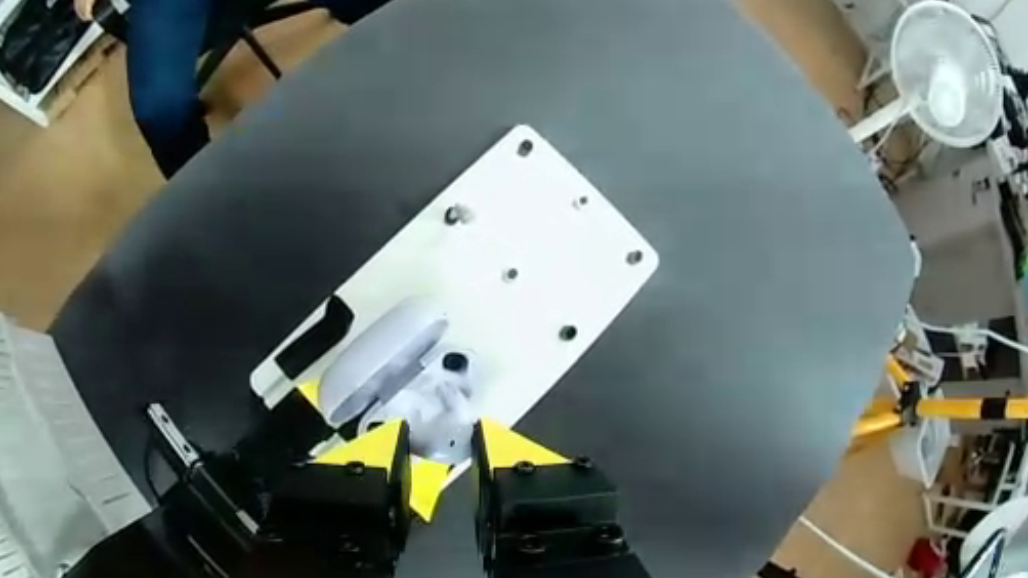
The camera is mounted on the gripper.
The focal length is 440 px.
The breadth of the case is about 0.02 meters.
